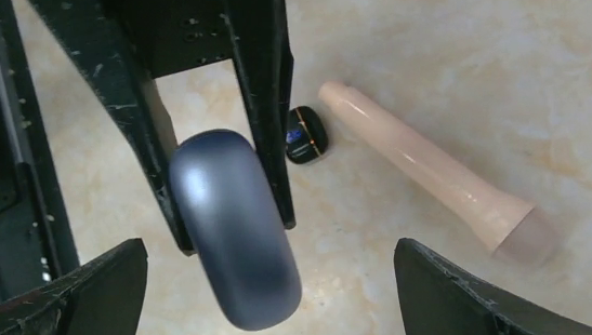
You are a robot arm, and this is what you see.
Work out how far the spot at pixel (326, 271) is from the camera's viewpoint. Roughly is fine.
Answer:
~16 inches
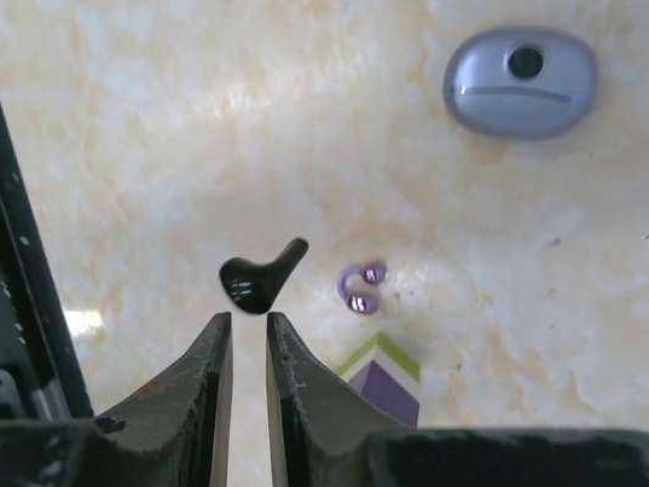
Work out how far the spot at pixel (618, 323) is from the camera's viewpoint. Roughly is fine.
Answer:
~11 inches
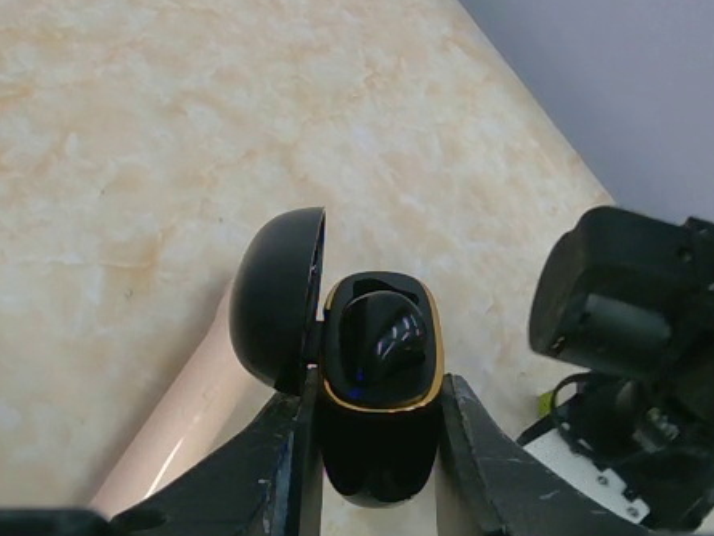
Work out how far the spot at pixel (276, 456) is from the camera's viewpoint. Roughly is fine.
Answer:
~4 inches
